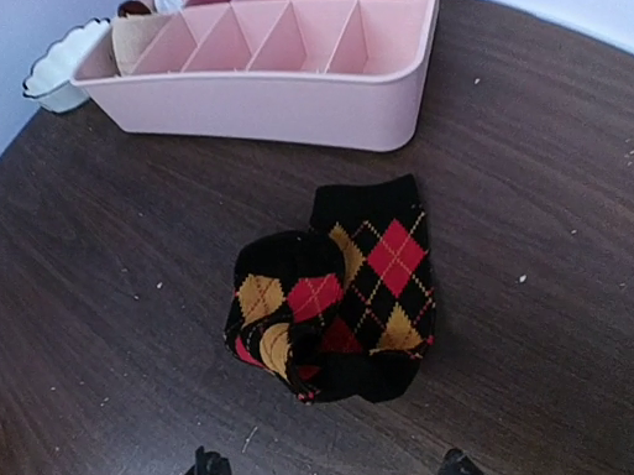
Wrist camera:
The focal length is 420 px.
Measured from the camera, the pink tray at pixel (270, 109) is 28.7cm away.
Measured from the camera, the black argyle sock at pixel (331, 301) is 24.2cm away.
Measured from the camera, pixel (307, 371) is 19.3cm away.
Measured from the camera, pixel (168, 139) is 36.5cm away.
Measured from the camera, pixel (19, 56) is 44.8cm away.
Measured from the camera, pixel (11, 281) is 33.3cm away.
